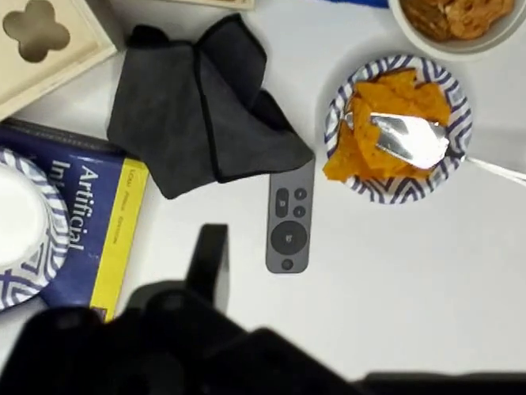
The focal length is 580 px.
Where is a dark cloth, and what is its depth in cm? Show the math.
Position in the image: (183, 118)
Edges: (185, 40), (219, 182)
Span in the image = sqrt((219 - 185)**2 + (182 - 40)**2) = 146 px
True span ~ 13.7 cm
Depth = focal length * true span / span in the image = 580 * 13.7 / 146 = 54.4 cm
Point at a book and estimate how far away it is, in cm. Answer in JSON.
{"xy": [122, 232], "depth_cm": 55.2}
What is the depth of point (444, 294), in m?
0.668
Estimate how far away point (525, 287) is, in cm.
67.9
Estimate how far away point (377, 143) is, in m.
0.590
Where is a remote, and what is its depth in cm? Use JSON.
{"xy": [288, 225], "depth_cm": 61.3}
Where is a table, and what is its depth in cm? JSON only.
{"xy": [417, 248], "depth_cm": 64.7}
